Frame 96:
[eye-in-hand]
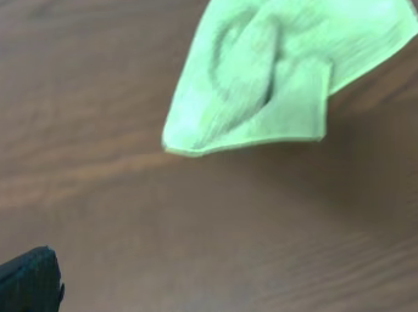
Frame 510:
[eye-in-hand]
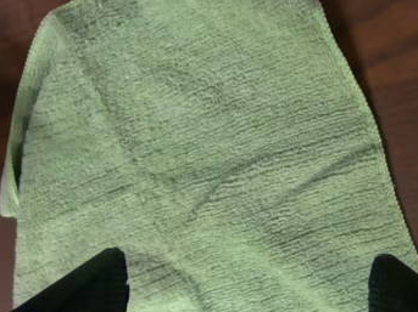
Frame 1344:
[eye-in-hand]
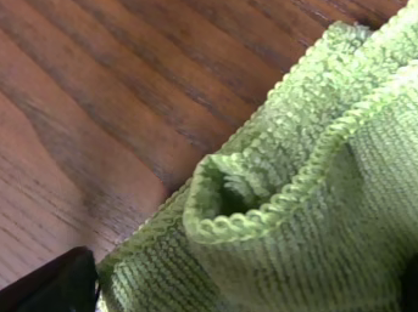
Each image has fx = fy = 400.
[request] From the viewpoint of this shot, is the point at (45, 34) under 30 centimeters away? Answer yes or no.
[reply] yes
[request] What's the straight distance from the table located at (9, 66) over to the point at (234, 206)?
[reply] 9.3 centimeters
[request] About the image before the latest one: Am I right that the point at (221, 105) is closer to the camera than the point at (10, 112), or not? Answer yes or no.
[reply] yes
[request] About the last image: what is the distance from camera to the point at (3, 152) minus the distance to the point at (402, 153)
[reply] 4.7 centimeters
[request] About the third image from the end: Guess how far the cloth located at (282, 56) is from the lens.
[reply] 36.7 centimeters
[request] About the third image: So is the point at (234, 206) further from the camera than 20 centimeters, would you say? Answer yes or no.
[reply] no
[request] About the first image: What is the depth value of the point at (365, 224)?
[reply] 31.2 centimeters
